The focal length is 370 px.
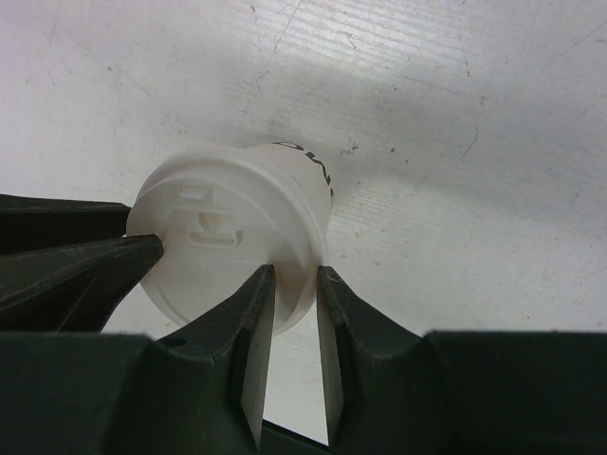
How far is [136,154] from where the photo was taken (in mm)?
279

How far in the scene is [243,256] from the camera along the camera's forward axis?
14.9 cm

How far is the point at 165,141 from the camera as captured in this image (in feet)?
0.88

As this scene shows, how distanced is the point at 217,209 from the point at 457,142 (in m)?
0.15

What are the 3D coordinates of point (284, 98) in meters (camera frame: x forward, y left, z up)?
(0.238, 0.011, 0.082)

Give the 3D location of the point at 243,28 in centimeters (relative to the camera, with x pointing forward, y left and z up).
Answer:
(22.8, 3.6, 12.2)

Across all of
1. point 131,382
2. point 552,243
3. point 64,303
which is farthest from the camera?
point 552,243

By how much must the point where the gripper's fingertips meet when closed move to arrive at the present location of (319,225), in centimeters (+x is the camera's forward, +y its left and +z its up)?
(0.2, -1.0, 1.9)

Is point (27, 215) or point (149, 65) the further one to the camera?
point (149, 65)

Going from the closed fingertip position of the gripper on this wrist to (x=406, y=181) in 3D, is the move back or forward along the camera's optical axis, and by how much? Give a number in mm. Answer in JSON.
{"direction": "forward", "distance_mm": 89}

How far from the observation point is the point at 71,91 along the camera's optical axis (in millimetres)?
273

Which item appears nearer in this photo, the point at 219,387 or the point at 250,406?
the point at 219,387

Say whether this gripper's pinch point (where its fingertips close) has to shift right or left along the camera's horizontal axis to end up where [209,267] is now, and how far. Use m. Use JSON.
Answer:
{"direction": "left", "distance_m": 0.036}

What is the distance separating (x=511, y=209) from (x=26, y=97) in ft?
1.17

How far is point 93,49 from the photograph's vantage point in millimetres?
256

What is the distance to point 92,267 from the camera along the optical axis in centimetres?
12.0

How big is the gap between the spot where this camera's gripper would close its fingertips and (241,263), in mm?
22

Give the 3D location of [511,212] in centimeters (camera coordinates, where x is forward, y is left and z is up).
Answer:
(22.9, -13.0, 0.8)

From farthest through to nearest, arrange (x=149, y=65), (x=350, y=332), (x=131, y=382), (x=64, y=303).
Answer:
(x=149, y=65)
(x=64, y=303)
(x=350, y=332)
(x=131, y=382)

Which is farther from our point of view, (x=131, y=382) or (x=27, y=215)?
(x=27, y=215)

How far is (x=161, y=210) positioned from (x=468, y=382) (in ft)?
0.44

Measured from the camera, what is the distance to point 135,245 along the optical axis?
0.14 m

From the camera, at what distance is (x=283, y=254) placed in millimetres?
143

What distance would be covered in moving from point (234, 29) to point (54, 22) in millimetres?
134

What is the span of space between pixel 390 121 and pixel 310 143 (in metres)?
0.05

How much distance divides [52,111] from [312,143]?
0.20 metres

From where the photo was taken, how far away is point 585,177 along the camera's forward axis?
0.21m
